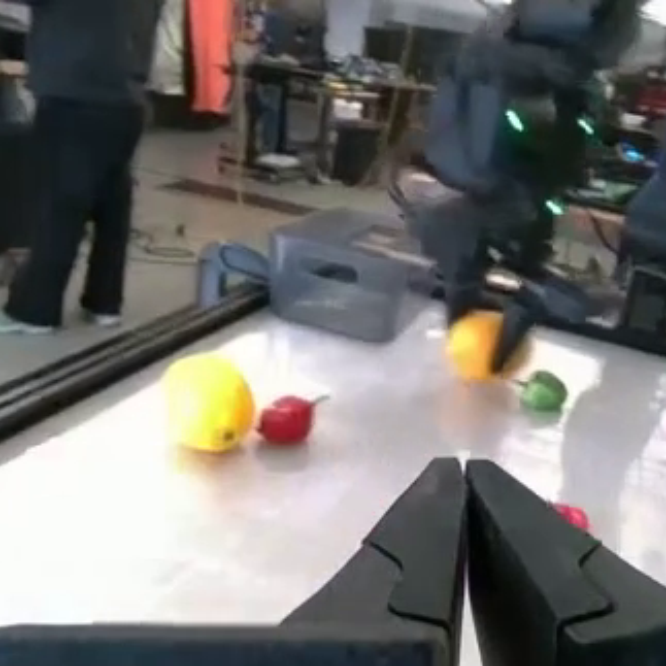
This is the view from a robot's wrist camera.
From the viewpoint of someone standing in front of the camera but facing toward the lens, on which side, right or left, does the orange fruit at (475, 333) sit relative to the yellow lemon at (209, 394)?
=> left
Drawing a vertical line through the orange fruit at (475, 333), how many of the yellow lemon and the orange fruit at (475, 333) lie strictly to its right in the picture: none or one?
=> none
